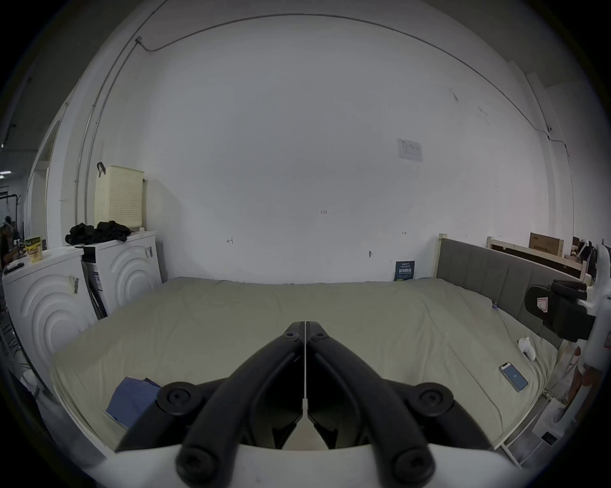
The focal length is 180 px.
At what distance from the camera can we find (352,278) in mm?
1251

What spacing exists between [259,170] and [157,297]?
1.013 meters

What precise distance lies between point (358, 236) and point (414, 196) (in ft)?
1.794

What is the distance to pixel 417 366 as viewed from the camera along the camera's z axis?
0.416m

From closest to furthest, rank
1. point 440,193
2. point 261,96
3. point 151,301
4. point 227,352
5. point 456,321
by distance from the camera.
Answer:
point 227,352, point 456,321, point 151,301, point 261,96, point 440,193

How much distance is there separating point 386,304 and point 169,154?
6.036 ft

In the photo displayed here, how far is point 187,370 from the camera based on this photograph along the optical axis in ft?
1.253

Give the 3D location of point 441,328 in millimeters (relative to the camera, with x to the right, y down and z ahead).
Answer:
(573, 354, 573)

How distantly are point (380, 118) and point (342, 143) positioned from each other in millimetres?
397

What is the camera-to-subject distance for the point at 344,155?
1110 millimetres

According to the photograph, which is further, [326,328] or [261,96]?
[261,96]

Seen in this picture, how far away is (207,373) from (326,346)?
54.4 cm

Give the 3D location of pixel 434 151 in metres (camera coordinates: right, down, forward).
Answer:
(1.048, -0.763, 1.103)

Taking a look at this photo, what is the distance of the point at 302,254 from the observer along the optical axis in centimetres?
121.3

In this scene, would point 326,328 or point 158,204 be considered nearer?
point 326,328

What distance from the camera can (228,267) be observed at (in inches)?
47.78

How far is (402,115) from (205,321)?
1833 mm

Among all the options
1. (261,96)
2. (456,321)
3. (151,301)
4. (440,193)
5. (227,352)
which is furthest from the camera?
(440,193)

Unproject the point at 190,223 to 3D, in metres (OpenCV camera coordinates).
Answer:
(-0.848, -0.159, 1.158)

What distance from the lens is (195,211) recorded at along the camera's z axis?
3.756ft

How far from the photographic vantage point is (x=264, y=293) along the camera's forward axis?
97.6cm

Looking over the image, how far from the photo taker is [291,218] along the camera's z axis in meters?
1.173

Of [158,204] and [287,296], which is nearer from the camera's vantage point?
[287,296]
